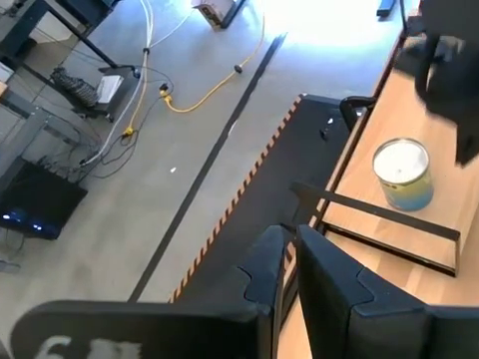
[INFO] fingertip approach distance the can at pixel (401, 156): 0.311 m
[INFO] L/R of the can at pixel (401, 156) w.r.t. gripper: right
